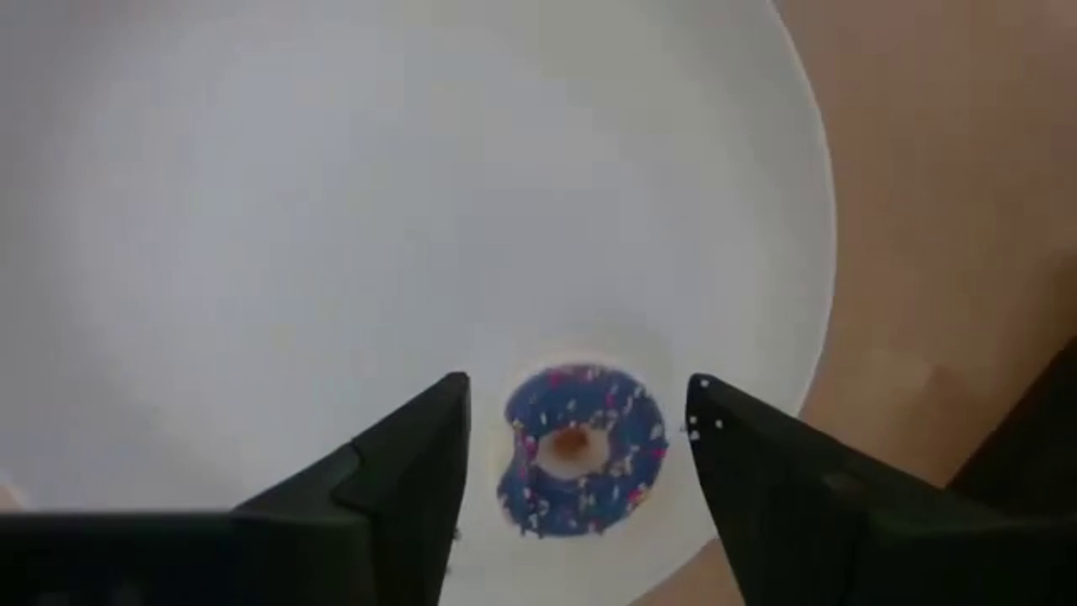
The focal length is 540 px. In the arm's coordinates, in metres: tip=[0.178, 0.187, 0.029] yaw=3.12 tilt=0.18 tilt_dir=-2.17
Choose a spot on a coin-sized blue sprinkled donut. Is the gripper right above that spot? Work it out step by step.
Coin-sized blue sprinkled donut: at (579, 446)
Going straight down, the gripper lands at: (567, 347)
Offset right in the image ~ 0.004 m
Offset up in the image ~ -0.026 m
Image right, in the arm's axes = (cos(yaw), sin(yaw)) = (cos(3.12), sin(3.12)) = (-1.000, 0.022)
Image up, in the arm's axes = (-sin(yaw), cos(yaw)) = (-0.022, -1.000)
Move = offset right * image right + offset up * image up = 0.004 * (-1.000, 0.022) + (-0.026) * (-0.022, -1.000) = (-0.003, 0.026) m
New position = tip + move = (0.178, 0.187) + (-0.003, 0.026) = (0.175, 0.213) m
Length of the move = sqrt((-0.003)**2 + 0.026**2) = 0.026 m
Lined up (within 0.02 m)? 0.026 >= 0.02, so no
